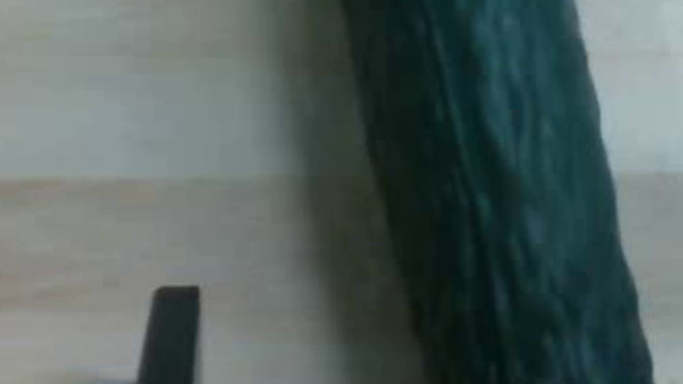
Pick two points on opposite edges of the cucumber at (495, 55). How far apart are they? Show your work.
Actual size ~ 3.7 cm
Opposite edges: (359, 86), (579, 37)
Size in pixels = sqrt((579 - 359)**2 + (86 - 37)**2) = 225 px
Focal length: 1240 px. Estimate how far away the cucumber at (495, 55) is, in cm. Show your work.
Distance = focal length * actual size / size in pixels = 1240 * 3.7 / 225 = 20.4 cm
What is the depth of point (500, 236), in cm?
19.0
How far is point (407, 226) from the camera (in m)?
0.204
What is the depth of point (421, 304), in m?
0.201
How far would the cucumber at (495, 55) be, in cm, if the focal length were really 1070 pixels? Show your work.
Distance = focal length * actual size / size in pixels = 1070 * 3.7 / 225 = 17.6 cm
